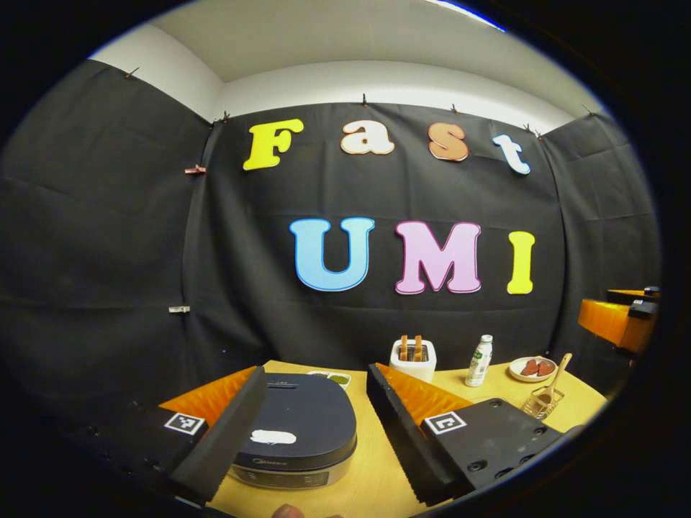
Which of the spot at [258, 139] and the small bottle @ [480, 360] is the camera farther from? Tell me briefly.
The spot at [258, 139] is the farther one.
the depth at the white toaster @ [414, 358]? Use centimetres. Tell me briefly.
Roughly 54.9 cm from the viewpoint.
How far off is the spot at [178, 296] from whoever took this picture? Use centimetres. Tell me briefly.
About 78.7 cm.
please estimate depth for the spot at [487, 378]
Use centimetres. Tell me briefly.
It's about 59.2 cm away.
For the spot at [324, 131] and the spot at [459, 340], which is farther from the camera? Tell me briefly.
the spot at [324, 131]
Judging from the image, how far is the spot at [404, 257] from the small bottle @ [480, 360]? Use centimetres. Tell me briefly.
About 50.4 cm.
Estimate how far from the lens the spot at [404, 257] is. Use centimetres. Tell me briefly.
Depth: 85.5 cm.
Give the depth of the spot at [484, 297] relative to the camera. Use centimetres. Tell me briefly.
The camera is 79.4 cm from the spot at [484, 297].
